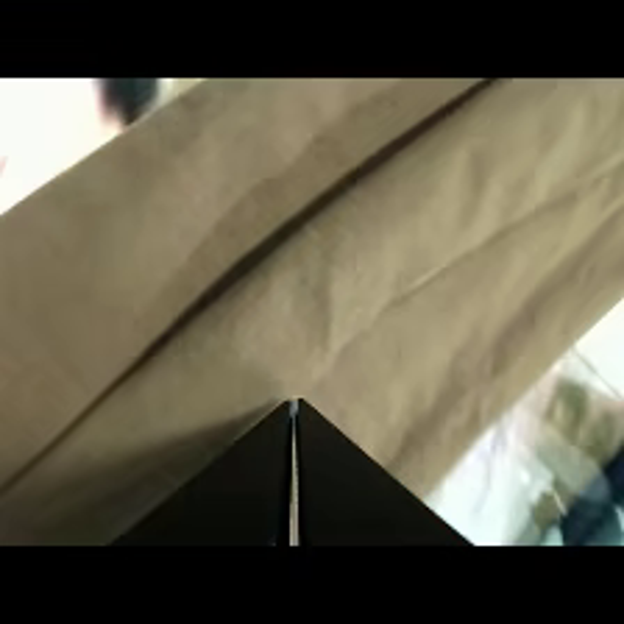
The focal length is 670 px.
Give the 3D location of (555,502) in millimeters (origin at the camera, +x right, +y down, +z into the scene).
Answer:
(131, 90, 331)

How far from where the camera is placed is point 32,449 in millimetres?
162

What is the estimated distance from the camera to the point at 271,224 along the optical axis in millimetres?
185

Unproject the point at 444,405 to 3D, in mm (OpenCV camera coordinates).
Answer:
(58, 32, 255)

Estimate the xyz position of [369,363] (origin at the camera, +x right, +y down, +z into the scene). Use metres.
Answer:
(0.026, 0.014, 0.223)

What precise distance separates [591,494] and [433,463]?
0.462 ft

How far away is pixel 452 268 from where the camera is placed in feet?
0.769

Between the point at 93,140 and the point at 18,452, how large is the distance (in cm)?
7.6

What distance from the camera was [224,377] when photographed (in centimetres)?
18.9

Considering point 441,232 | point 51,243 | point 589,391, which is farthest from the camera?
point 589,391

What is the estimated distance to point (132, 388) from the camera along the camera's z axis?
17.3cm

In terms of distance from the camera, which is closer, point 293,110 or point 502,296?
point 293,110

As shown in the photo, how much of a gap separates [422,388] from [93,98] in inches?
5.95

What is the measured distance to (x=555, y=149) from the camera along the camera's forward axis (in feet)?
0.814

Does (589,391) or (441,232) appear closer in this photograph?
(441,232)

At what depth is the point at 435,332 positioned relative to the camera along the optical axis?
23.9 centimetres

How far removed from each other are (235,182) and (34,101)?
0.052m

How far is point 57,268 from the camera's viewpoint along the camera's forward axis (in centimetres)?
15.5

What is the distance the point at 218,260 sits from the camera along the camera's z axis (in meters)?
0.178

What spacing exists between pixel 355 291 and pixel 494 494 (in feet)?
0.460

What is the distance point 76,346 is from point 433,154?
12.5cm

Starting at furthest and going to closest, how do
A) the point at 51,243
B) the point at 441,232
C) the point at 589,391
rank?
the point at 589,391 > the point at 441,232 > the point at 51,243

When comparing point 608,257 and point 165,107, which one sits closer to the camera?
point 165,107
